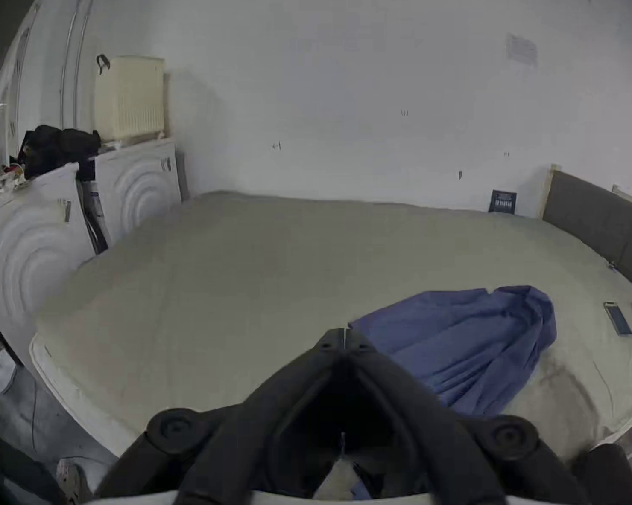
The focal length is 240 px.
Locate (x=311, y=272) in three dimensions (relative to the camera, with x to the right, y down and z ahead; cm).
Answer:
(-1.3, 5.1, 62.1)

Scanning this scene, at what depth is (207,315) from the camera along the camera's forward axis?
0.48 m

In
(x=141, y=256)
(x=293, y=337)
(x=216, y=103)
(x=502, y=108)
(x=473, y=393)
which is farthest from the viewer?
(x=216, y=103)

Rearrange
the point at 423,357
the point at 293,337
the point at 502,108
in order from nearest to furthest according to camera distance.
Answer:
1. the point at 423,357
2. the point at 293,337
3. the point at 502,108

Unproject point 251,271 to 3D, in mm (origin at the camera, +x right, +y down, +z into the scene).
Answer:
(-168, 52, 619)

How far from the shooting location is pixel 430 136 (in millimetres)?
1001

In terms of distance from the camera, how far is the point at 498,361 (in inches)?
12.64

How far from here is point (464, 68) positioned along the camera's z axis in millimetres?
790

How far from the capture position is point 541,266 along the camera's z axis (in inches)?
22.53

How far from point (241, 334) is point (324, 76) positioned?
1.14 m

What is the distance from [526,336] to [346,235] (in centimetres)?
61.4

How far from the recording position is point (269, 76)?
99.9 centimetres

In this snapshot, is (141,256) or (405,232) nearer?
(141,256)

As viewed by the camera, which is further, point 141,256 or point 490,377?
point 141,256

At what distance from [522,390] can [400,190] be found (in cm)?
106.0

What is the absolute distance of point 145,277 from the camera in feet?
1.90

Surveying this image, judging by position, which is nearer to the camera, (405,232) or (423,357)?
(423,357)

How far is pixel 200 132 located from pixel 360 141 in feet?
3.01

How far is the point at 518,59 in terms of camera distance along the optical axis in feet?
2.18

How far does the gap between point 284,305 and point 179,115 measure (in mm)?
1358

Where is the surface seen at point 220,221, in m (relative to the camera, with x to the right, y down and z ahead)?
(-0.383, -0.119, 0.926)

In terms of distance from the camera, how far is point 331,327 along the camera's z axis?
1.495 feet

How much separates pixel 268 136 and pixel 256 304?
3.149 feet
